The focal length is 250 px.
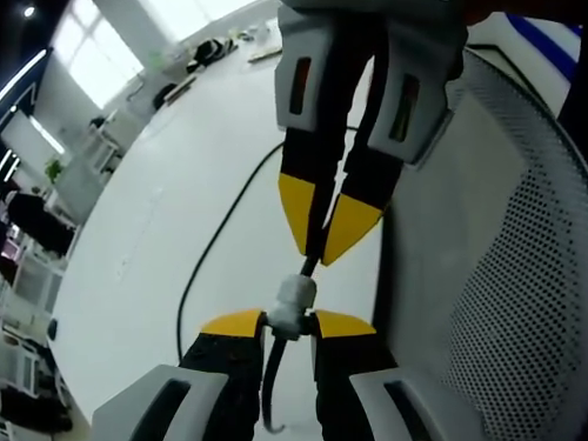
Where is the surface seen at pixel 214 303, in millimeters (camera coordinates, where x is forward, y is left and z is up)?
(371, 126, -137)

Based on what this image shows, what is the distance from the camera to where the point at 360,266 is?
1.021ft

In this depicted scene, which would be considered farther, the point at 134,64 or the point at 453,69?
the point at 134,64

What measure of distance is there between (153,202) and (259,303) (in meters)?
0.472

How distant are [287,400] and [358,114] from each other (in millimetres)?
504

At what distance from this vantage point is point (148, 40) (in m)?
1.940

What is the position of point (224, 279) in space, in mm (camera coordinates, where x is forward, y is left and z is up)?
(388, 113, -98)

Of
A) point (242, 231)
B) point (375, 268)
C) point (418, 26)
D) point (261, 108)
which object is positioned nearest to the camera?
point (418, 26)

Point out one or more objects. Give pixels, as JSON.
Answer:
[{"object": "white cable gland", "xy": [293, 301]}, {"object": "black cable", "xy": [219, 227]}]

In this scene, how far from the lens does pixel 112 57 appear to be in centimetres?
208.6

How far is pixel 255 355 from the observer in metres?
0.074

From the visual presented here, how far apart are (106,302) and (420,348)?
691mm

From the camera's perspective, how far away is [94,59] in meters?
2.077

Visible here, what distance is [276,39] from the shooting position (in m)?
0.977

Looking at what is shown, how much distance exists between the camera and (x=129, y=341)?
1.303 ft

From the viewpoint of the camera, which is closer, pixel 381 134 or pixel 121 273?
pixel 381 134

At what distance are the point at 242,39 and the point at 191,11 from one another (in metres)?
1.327

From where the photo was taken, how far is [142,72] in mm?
2309
